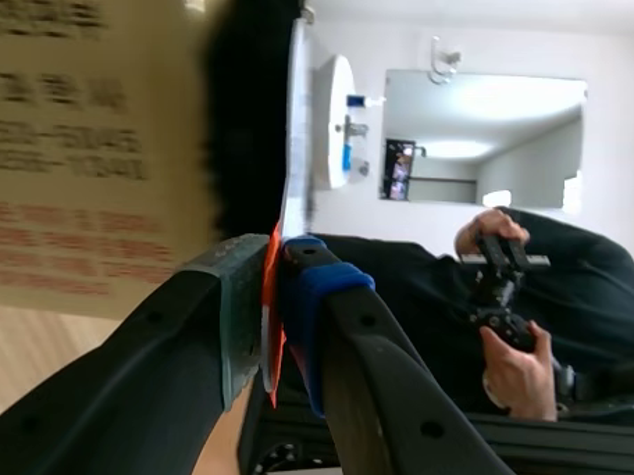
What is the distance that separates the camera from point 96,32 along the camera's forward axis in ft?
0.346

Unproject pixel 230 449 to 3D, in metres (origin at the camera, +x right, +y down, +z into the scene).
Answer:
(-0.099, 0.242, 0.618)

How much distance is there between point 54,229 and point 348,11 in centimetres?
249.4

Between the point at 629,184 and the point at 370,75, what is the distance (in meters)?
1.277

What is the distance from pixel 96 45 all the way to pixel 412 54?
8.498 ft

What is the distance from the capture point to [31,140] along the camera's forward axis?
127 mm

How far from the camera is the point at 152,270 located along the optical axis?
149 mm

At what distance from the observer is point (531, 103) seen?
2531mm

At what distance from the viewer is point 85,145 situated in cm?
12.5

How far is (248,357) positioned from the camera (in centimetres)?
11.5

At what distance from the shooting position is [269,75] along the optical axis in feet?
0.400

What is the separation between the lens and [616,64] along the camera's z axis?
2.378 metres

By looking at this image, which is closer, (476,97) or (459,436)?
(459,436)

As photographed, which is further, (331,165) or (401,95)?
(401,95)

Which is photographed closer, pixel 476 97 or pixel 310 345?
pixel 310 345

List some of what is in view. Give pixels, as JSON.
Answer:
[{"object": "thin white paddle", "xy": [294, 118]}]

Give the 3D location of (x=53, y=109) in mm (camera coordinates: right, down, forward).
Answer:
(-58, -28, 120)

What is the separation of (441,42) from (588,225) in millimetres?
1078
